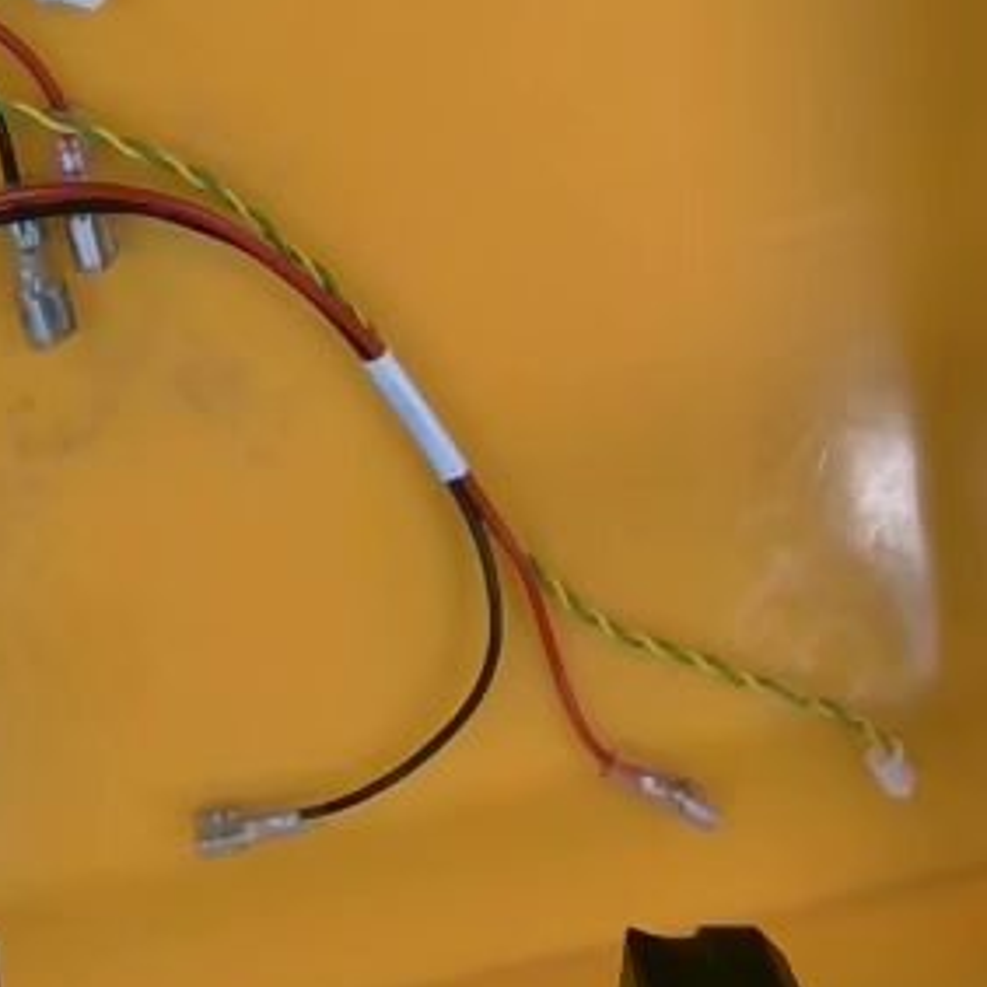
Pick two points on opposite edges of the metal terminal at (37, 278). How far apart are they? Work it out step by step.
Actual size ≈ 1.7 cm
Edge pixels: (23, 222), (54, 344)
Size in pixels = √((54 - 23)² + (344 - 222)²) = 126 px
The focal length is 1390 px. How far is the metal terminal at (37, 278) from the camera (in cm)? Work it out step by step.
Depth = focal length · actual size / size in pixels = 1390 · 1.7 / 126 = 18.8 cm
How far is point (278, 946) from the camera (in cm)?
24.2
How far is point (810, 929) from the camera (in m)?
0.25
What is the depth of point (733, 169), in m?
0.19
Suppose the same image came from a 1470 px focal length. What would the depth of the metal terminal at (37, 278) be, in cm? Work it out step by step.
Depth = focal length · actual size / size in pixels = 1470 · 1.7 / 126 = 19.8 cm
